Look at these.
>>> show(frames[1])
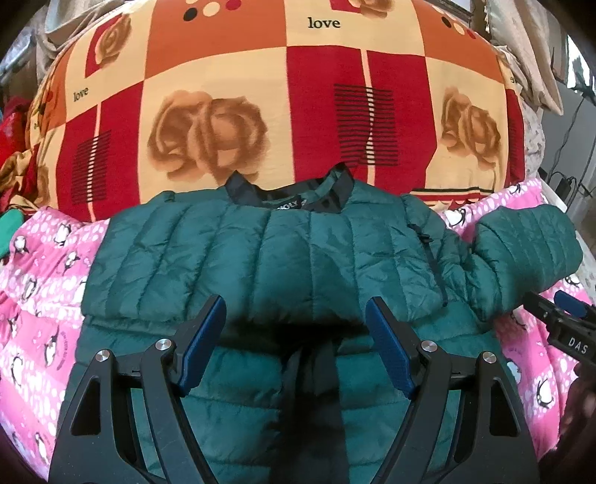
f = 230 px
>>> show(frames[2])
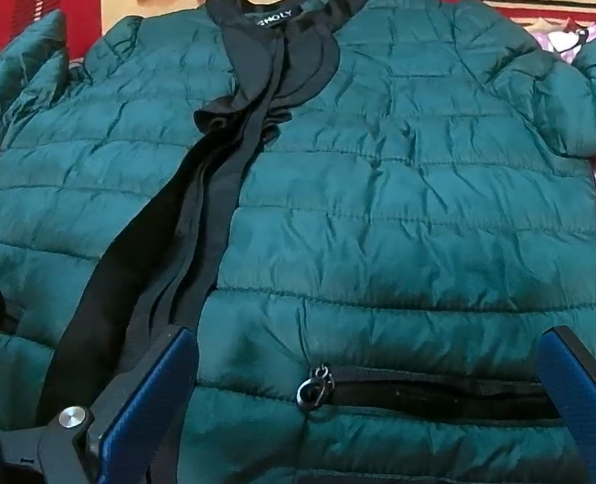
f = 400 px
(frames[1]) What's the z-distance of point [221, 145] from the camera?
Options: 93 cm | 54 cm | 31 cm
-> 31 cm
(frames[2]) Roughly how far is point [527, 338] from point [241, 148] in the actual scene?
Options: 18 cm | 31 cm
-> 18 cm
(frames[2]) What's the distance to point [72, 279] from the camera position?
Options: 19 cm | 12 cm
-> 19 cm
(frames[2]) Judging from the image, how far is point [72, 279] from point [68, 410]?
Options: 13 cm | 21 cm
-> 13 cm
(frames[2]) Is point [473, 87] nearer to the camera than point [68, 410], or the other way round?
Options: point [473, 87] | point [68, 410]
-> point [68, 410]
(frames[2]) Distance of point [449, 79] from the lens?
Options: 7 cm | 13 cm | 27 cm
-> 27 cm
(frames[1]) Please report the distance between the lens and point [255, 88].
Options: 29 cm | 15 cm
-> 29 cm
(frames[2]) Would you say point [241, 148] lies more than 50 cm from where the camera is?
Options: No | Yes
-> No
